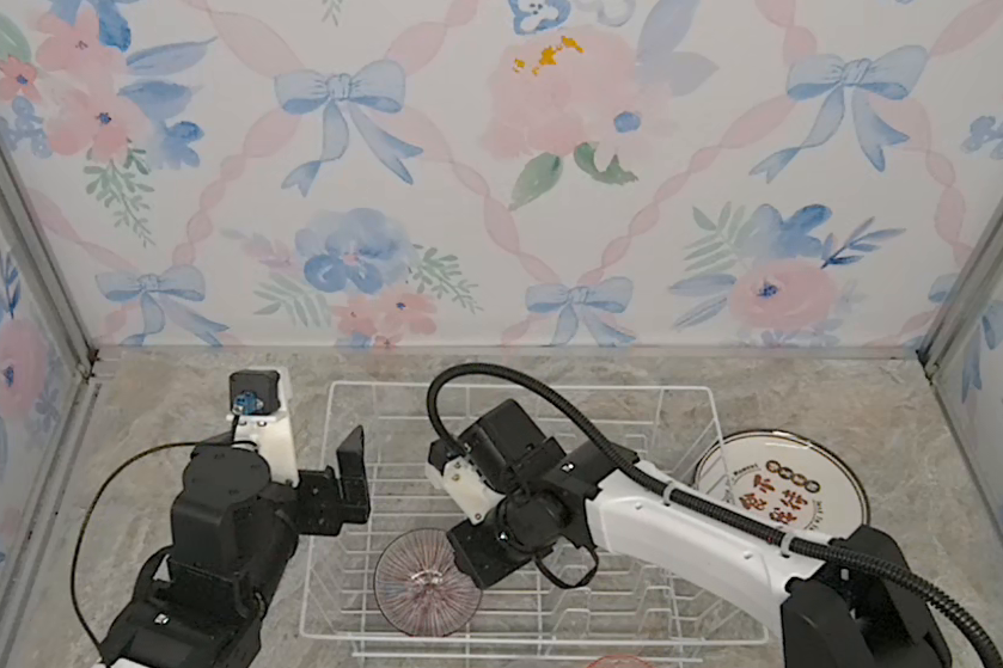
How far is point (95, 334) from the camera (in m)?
1.241
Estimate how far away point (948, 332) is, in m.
1.206
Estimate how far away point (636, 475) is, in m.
0.664
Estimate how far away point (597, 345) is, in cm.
126.1
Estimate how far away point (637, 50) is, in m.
0.949
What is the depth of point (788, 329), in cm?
125.1
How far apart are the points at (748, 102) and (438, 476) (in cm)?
54.5
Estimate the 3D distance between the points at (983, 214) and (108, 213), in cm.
107.1
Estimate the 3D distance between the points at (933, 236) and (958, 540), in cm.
38.2
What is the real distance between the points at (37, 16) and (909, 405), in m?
1.123
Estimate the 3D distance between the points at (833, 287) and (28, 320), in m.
1.052
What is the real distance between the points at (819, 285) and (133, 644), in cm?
98.1
